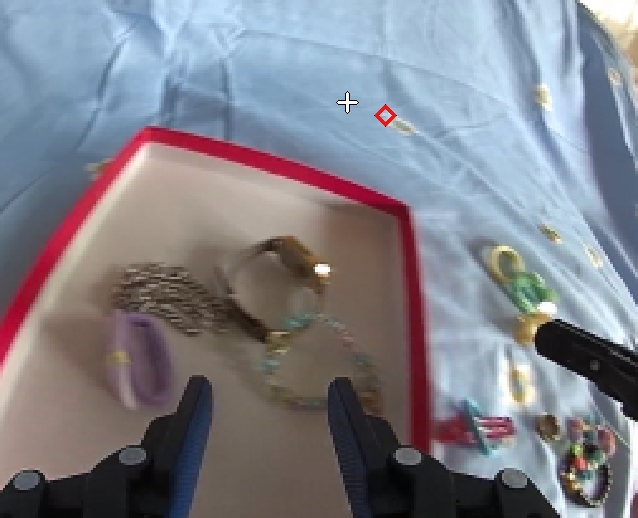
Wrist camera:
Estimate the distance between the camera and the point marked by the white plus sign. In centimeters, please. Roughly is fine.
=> 40 centimeters
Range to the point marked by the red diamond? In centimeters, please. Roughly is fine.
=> 41 centimeters
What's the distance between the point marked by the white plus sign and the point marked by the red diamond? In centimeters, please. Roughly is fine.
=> 5 centimeters
